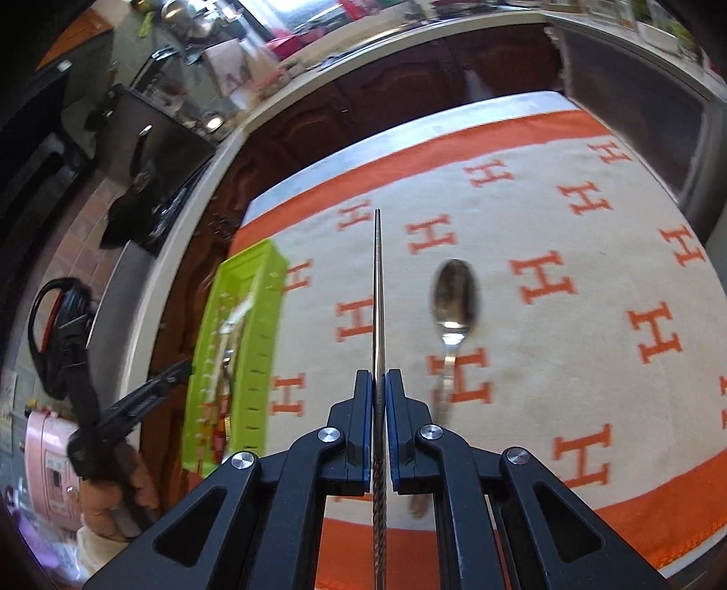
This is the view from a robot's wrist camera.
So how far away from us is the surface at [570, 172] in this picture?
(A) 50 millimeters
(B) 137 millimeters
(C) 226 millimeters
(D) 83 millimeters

C

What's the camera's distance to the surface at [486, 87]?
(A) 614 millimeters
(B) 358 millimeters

A

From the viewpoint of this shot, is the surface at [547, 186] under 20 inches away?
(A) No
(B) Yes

B

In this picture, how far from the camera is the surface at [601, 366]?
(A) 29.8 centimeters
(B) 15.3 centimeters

B

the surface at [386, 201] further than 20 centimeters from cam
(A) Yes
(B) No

A

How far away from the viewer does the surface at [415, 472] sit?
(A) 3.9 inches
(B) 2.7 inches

B

